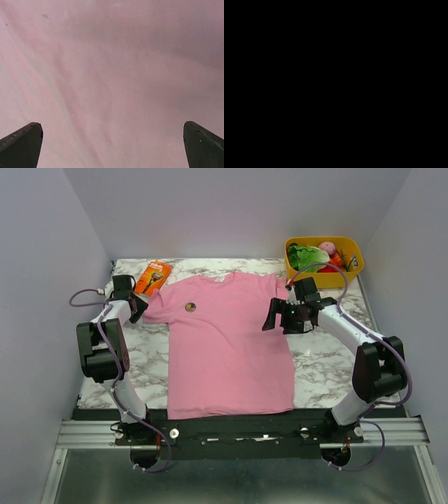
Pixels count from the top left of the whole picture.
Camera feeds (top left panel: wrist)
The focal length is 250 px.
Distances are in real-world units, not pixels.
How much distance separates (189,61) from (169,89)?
0.100ft

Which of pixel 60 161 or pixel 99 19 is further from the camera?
pixel 60 161

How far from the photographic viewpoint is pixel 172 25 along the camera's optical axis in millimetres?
186

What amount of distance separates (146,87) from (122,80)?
0.023 m

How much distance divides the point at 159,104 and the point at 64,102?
4.32 inches

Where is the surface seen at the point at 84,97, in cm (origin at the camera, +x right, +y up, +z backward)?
(-2.8, -1.5, -25.9)

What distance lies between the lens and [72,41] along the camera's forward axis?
239 millimetres

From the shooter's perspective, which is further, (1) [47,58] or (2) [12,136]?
(1) [47,58]

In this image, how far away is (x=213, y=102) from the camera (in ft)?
0.634

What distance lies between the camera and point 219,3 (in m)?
0.165

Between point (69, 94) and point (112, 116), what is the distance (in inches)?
2.10

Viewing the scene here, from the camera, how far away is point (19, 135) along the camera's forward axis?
0.121 meters

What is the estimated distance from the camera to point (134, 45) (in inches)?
8.20

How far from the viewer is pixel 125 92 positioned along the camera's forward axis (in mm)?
231

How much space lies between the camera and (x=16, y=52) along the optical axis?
11.16 inches

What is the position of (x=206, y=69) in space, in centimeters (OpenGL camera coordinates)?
(7.1, 1.1, -18.6)

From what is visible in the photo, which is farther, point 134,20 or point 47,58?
point 47,58

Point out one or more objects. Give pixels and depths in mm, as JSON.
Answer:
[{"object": "smooth pink fabric", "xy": [108, 37], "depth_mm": 218}]
